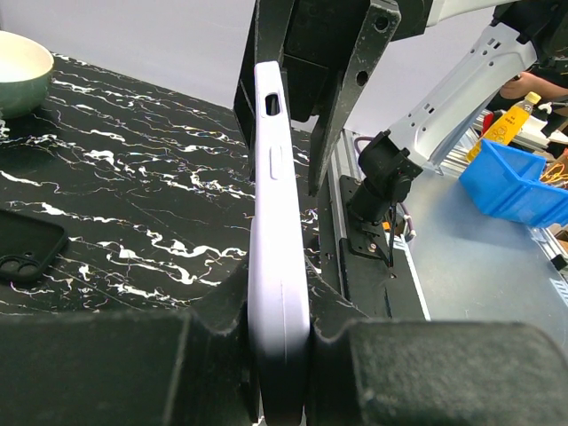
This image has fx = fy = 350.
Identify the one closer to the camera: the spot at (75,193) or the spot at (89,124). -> The spot at (75,193).
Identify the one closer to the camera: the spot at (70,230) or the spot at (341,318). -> The spot at (341,318).
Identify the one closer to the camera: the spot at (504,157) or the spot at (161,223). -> The spot at (161,223).
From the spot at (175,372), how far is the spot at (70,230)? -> 0.444 m.
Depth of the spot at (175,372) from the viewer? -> 0.037 m.
